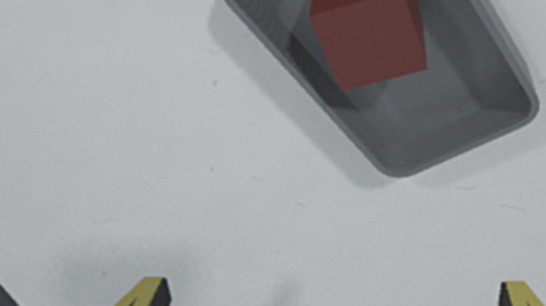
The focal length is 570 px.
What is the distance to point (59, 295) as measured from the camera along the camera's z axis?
1.283ft

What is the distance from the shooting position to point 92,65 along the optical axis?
259mm

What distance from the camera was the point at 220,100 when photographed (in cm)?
26.1

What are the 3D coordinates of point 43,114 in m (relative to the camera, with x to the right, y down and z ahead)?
(-0.104, -0.018, 0.283)

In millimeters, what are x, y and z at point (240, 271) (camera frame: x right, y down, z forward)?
(-18, 70, 349)

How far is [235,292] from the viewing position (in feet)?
1.20

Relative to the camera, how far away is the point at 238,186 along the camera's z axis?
299 mm

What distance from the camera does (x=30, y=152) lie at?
0.30 metres

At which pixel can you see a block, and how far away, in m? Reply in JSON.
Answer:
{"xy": [369, 20], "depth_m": 0.183}

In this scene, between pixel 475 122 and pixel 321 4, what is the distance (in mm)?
92

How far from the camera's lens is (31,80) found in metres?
0.27

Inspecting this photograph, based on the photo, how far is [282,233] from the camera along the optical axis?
32.0 cm

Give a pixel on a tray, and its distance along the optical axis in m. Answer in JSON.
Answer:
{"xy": [457, 39], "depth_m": 0.218}
